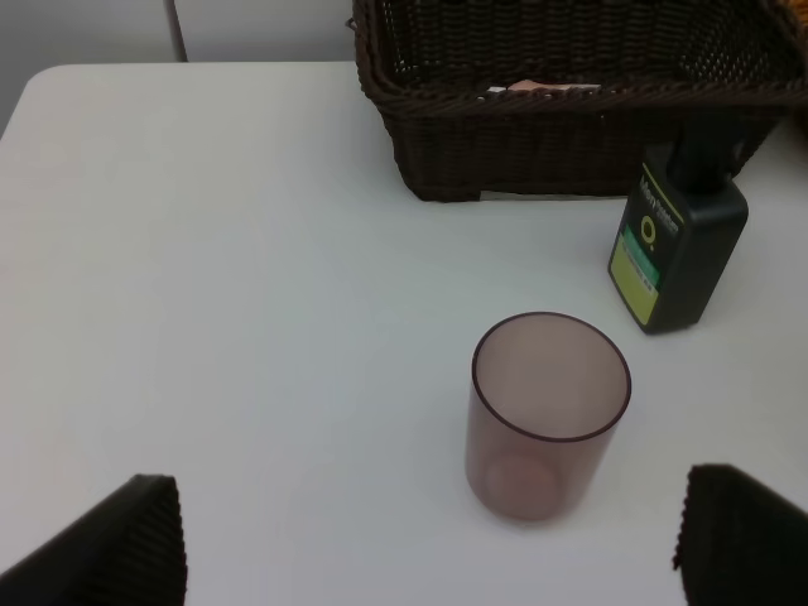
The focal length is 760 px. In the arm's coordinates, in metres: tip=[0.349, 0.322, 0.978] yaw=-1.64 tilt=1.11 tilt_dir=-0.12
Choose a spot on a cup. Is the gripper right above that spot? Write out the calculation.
Cup: at (551, 379)
Spot straight below the gripper: below the image
Gap right in the image: about 0.085 m
Gap up in the image: about 0.160 m
Image right, in the arm's axes = (cos(yaw), sin(yaw)) = (cos(-1.64), sin(-1.64)) = (-0.069, -0.998)
Image up, in the arm's axes = (-sin(yaw), cos(yaw)) = (0.998, -0.069)
Move = gap right * image right + gap up * image up = 0.085 * (-0.069, -0.998) + 0.160 * (0.998, -0.069) = (0.154, -0.096) m
Target = tip + move = (0.349, 0.322) + (0.154, -0.096) = (0.503, 0.226) m
Length of the move = sqrt(0.154^2 + (-0.096)^2) = 0.181 m
Lined up (within 0.02 m)? 0.181 >= 0.02, so no
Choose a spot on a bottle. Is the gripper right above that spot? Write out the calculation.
Bottle: at (686, 215)
Spot straight below the gripper: below the image
Gap right in the image: about 0.151 m
Gap up in the image: about 0.230 m
Image right, in the arm's axes = (cos(yaw), sin(yaw)) = (cos(-1.64), sin(-1.64)) = (-0.069, -0.998)
Image up, in the arm's axes = (-sin(yaw), cos(yaw)) = (0.998, -0.069)
Move = gap right * image right + gap up * image up = 0.151 * (-0.069, -0.998) + 0.230 * (0.998, -0.069) = (0.219, -0.167) m
Target = tip + move = (0.349, 0.322) + (0.219, -0.167) = (0.568, 0.155) m
Length of the move = sqrt(0.219^2 + (-0.167)^2) = 0.275 m
Lined up (within 0.02 m)? 0.275 >= 0.02, so no
